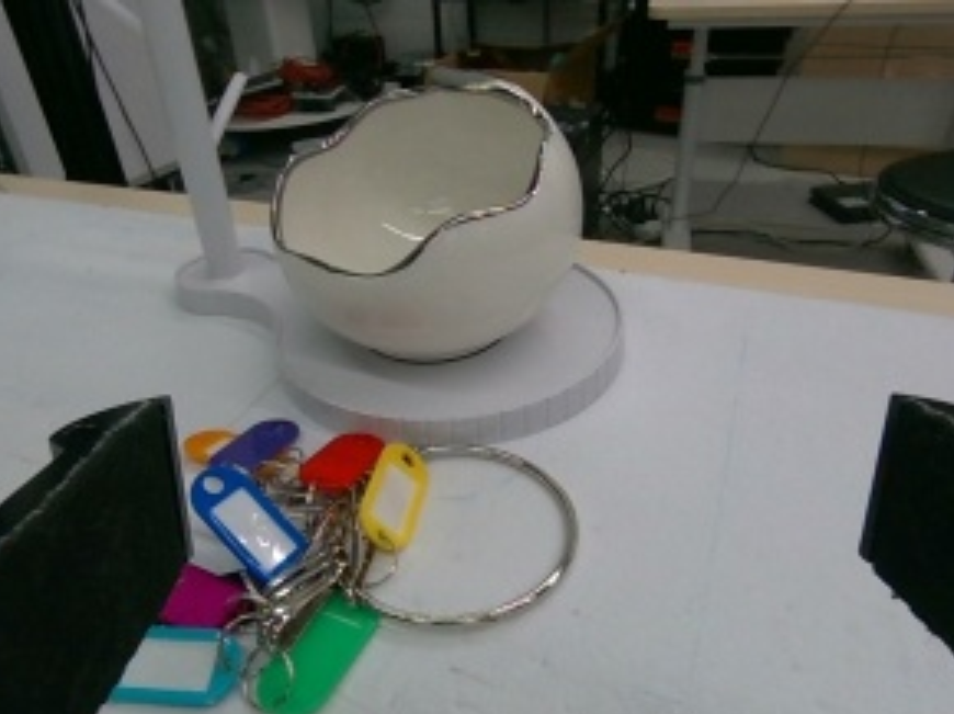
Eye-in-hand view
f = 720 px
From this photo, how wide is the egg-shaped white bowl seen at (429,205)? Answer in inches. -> 4.9 in
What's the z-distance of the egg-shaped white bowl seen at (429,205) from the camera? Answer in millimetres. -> 357 mm
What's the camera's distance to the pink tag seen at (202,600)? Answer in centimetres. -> 22.7 cm
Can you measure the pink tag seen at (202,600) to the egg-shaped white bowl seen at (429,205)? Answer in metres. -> 0.217 m
